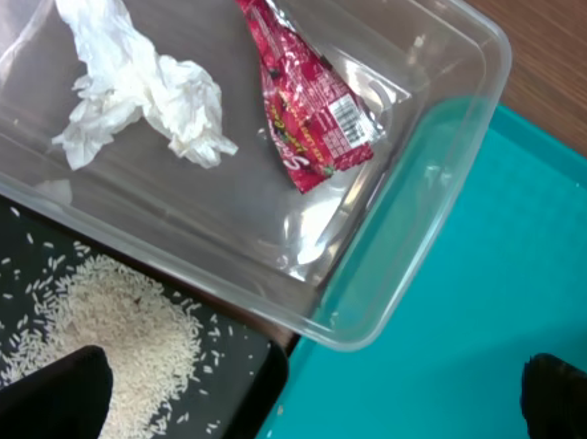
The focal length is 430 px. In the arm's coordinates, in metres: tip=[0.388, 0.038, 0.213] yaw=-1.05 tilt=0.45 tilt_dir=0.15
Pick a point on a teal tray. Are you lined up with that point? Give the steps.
Teal tray: pixel (566, 272)
Where the gripper would land: (264, 253)
Gap right in the picture: about 0.245 m
Gap up in the picture: about -0.017 m
Picture right, in the arm's axes = (cos(yaw), sin(yaw)) = (cos(-1.05), sin(-1.05)) = (0.498, -0.867)
Picture up, in the arm's axes = (-sin(yaw), cos(yaw)) = (0.867, 0.498)
Move = gap right * picture right + gap up * picture up = 0.245 * (0.498, -0.867) + (-0.017) * (0.867, 0.498) = (0.107, -0.221) m
New position = tip + move = (0.388, 0.038) + (0.107, -0.221) = (0.495, -0.183) m
Distance to move = sqrt(0.107^2 + (-0.221)^2) = 0.246 m
Lined up (within 0.02 m)? 0.246 >= 0.02, so no
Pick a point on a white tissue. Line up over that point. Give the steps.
White tissue: pixel (136, 85)
Where the gripper would land: (264, 253)
Gap right in the picture: about -0.075 m
Gap up in the picture: about 0.102 m
Picture right, in the arm's axes = (cos(yaw), sin(yaw)) = (cos(-1.05), sin(-1.05)) = (0.498, -0.867)
Picture up, in the arm's axes = (-sin(yaw), cos(yaw)) = (0.867, 0.498)
Move = gap right * picture right + gap up * picture up = -0.075 * (0.498, -0.867) + 0.102 * (0.867, 0.498) = (0.051, 0.116) m
New position = tip + move = (0.388, 0.038) + (0.051, 0.116) = (0.439, 0.154) m
Distance to move = sqrt(0.051^2 + 0.116^2) = 0.127 m
Lined up before moving (within 0.02 m)? 0.127 >= 0.02, so no
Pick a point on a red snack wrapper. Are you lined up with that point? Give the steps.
Red snack wrapper: pixel (324, 129)
Where the gripper would land: (264, 253)
Gap right in the picture: about 0.038 m
Gap up in the picture: about 0.086 m
Picture right, in the arm's axes = (cos(yaw), sin(yaw)) = (cos(-1.05), sin(-1.05)) = (0.498, -0.867)
Picture up, in the arm's axes = (-sin(yaw), cos(yaw)) = (0.867, 0.498)
Move = gap right * picture right + gap up * picture up = 0.038 * (0.498, -0.867) + 0.086 * (0.867, 0.498) = (0.093, 0.010) m
New position = tip + move = (0.388, 0.038) + (0.093, 0.010) = (0.481, 0.048) m
Distance to move = sqrt(0.093^2 + 0.010^2) = 0.094 m
Lined up (within 0.02 m)? 0.094 >= 0.02, so no
